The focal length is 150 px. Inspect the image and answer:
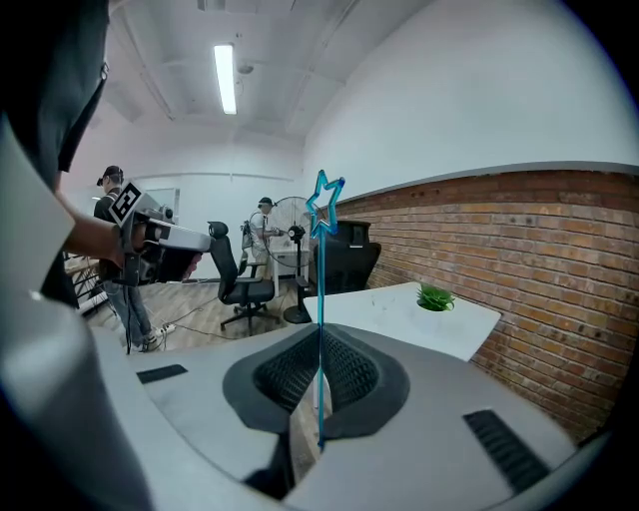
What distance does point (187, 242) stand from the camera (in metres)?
0.178

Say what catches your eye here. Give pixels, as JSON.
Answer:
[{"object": "brick wall", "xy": [519, 270]}, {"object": "thin blue star stick", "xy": [319, 300]}]

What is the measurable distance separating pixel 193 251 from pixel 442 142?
1148 millimetres

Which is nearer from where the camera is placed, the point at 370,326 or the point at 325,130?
the point at 370,326

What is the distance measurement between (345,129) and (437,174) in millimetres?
1347

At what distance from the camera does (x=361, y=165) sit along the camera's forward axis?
129.2cm

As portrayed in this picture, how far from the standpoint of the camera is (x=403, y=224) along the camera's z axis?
3.533 feet

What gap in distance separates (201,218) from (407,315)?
11.344 feet

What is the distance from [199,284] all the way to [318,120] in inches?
156.46

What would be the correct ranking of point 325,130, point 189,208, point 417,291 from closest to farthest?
point 417,291
point 325,130
point 189,208

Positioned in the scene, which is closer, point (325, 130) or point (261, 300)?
point (261, 300)

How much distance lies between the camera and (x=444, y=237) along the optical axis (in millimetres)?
783

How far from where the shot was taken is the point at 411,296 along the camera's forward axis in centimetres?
74.9

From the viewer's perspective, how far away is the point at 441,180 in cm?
71.1

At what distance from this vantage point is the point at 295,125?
255.6 cm

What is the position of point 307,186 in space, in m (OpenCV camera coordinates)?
(-0.265, -1.304, 2.837)

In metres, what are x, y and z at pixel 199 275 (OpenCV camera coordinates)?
(-2.524, 0.494, 2.647)

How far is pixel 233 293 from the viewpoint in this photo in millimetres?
1354
